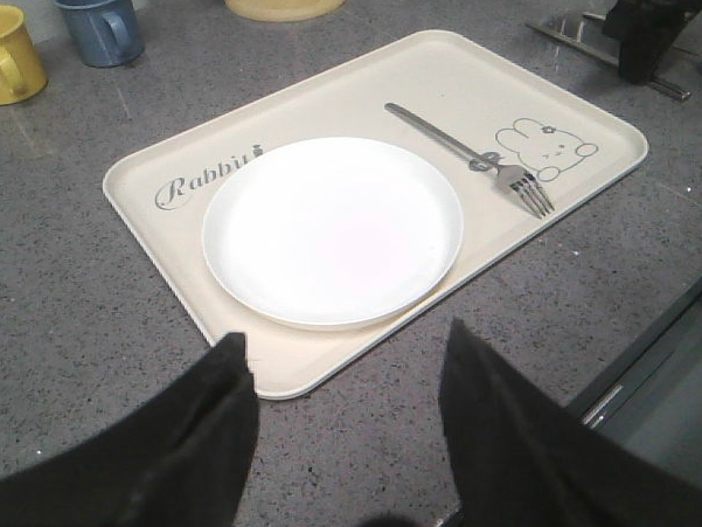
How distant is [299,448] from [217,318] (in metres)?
0.104

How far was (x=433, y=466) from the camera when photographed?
307 mm

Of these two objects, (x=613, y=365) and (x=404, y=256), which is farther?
(x=404, y=256)

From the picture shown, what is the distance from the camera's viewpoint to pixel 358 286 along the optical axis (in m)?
0.379

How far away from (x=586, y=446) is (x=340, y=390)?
0.876 ft

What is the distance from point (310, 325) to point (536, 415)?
27.4cm

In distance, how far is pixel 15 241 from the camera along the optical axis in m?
0.430

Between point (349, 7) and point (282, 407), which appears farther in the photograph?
point (349, 7)

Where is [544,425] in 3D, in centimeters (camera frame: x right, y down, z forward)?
(2.8, 2.3, 8.3)

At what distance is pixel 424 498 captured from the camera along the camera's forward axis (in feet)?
0.975

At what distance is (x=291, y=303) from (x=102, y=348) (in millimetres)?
121

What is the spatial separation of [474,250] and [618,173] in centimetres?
13.3

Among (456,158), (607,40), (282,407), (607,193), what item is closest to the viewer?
(282,407)

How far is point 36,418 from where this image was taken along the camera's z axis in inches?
13.25

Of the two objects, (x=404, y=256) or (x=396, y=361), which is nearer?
(x=396, y=361)

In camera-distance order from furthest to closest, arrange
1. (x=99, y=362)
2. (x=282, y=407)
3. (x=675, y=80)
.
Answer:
1. (x=675, y=80)
2. (x=99, y=362)
3. (x=282, y=407)

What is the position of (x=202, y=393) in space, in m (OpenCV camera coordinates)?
(-0.023, 0.020, 0.090)

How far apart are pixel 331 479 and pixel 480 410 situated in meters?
0.226

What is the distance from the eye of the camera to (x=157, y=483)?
0.069 metres

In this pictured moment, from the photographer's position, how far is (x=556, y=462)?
0.074 metres

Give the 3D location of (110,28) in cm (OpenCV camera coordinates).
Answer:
(-23.3, -22.8, 55.2)

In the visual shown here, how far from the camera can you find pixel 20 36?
0.519 m

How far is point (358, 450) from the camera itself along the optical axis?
1.033 ft
